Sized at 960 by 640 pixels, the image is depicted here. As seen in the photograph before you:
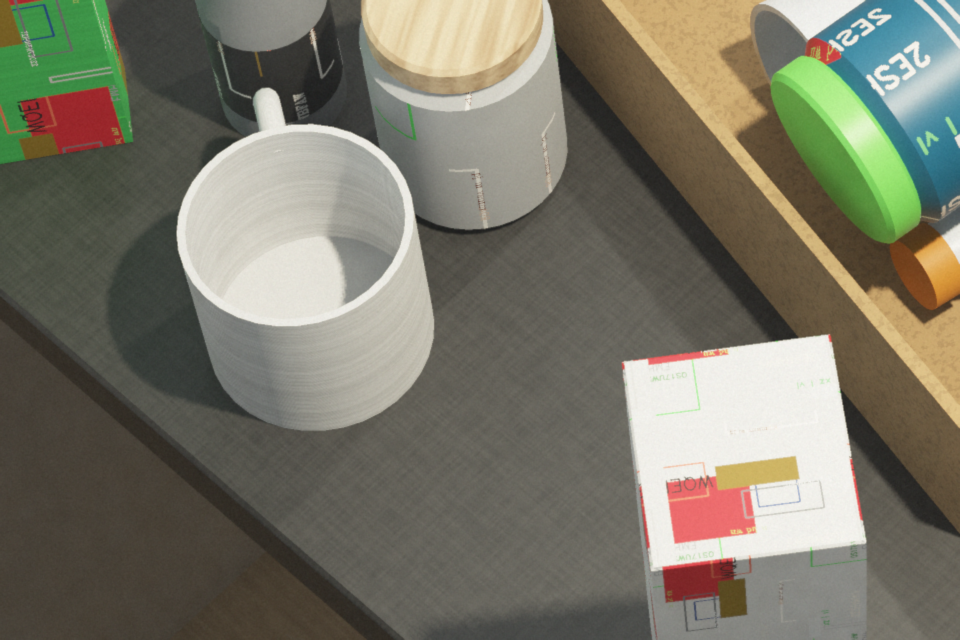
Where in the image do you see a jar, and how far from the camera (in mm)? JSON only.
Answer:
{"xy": [880, 112], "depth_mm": 1351}

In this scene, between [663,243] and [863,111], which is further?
[663,243]

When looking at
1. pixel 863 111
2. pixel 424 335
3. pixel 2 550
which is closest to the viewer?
pixel 863 111

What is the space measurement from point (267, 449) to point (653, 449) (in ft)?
0.95

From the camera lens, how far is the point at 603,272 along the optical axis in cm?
146.9

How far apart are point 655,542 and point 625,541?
0.24 metres

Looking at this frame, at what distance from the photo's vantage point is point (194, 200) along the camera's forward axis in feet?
4.63

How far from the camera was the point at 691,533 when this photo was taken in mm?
1168

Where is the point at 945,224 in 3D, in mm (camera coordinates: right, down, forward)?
(173, -35, 1423)

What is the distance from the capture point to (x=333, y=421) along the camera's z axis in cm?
143.9

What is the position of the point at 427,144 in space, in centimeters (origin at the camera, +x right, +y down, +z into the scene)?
(-2.0, -6.6, 143.1)

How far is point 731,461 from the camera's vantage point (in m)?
1.18

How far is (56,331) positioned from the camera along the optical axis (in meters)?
1.48

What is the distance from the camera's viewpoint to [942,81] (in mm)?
1351

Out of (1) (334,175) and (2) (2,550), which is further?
(2) (2,550)

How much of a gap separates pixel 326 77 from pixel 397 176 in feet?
0.32

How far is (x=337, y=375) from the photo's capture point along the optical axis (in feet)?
4.63

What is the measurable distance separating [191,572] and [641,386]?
3.389 feet
